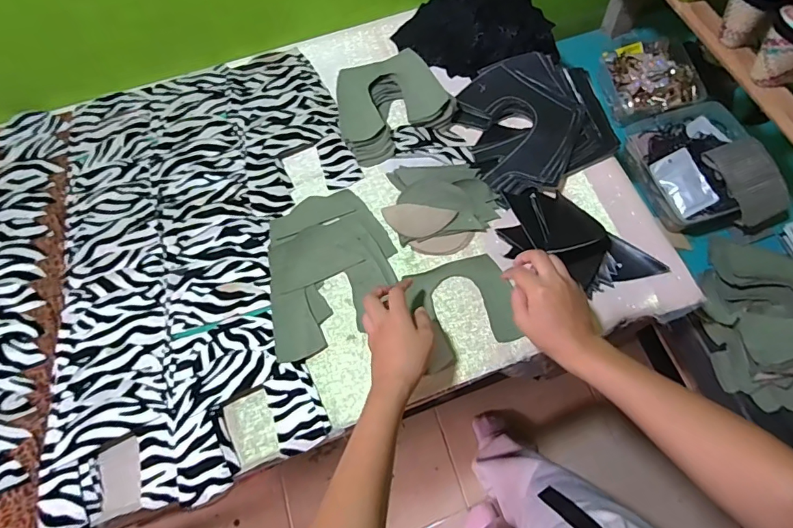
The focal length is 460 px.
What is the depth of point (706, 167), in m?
0.72
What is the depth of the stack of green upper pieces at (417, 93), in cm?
69.9
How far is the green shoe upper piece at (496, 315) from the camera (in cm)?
58.6
